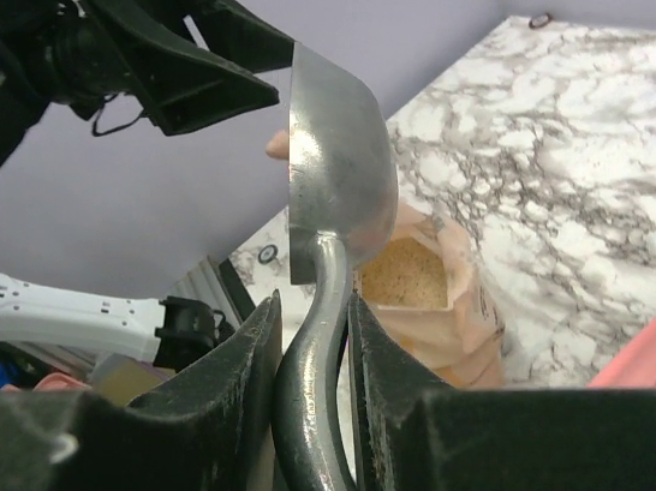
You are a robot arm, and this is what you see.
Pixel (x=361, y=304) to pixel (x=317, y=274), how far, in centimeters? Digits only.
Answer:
2.0
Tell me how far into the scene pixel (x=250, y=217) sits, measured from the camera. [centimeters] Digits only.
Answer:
89.5
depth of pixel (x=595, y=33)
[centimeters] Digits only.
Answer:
73.6
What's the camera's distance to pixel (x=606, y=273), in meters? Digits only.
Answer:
0.488
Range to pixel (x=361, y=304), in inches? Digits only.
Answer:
5.3
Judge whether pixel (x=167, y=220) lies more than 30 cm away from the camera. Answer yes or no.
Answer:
Yes
